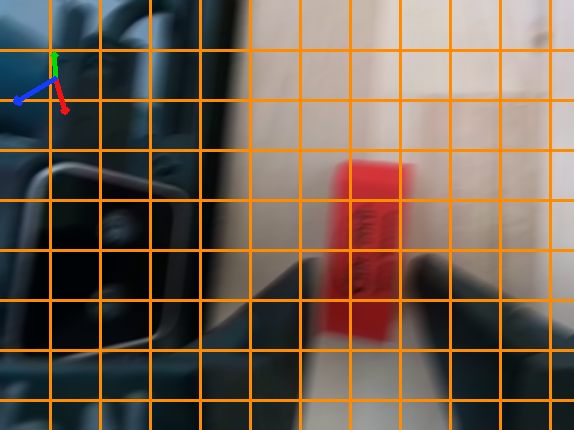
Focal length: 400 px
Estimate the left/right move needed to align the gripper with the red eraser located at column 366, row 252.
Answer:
left: 3 mm
